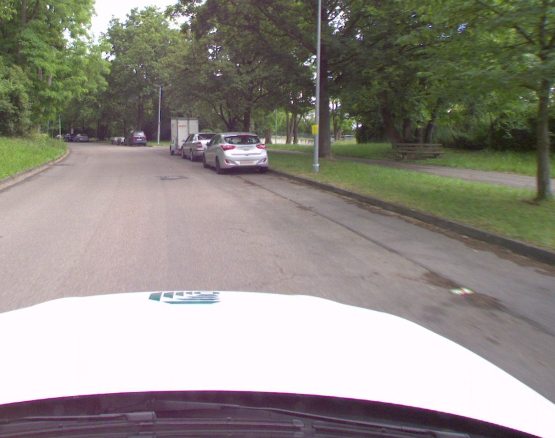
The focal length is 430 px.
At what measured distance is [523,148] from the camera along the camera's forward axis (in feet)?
75.1

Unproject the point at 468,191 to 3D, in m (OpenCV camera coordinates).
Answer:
(3.89, -0.67, 10.48)

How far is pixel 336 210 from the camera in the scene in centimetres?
875

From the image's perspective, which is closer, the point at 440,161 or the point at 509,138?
the point at 440,161

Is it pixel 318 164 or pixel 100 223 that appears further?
pixel 318 164

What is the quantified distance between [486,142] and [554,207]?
18.8m

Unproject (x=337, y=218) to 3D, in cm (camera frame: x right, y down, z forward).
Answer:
(92, -4, 796)

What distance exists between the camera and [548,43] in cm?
841

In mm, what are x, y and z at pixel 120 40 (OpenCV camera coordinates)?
(-17904, -19829, 44943)

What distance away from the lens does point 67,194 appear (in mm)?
9947

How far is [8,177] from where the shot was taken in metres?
11.8

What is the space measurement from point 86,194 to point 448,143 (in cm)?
2417

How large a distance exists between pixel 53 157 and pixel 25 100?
363cm

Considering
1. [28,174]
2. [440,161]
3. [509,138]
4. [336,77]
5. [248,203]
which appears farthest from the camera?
[509,138]

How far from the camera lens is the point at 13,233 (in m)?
6.13

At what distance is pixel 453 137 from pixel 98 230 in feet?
81.5

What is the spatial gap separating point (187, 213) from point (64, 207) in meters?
2.76

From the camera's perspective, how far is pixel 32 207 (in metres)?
8.24

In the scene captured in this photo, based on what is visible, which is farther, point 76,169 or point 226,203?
point 76,169

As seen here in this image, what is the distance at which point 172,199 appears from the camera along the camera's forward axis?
9.71 metres

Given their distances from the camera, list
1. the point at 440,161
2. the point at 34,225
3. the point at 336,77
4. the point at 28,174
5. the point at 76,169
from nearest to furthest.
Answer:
the point at 34,225
the point at 28,174
the point at 76,169
the point at 336,77
the point at 440,161

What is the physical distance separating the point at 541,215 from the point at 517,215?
0.28 metres

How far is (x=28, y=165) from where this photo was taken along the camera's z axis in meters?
14.3
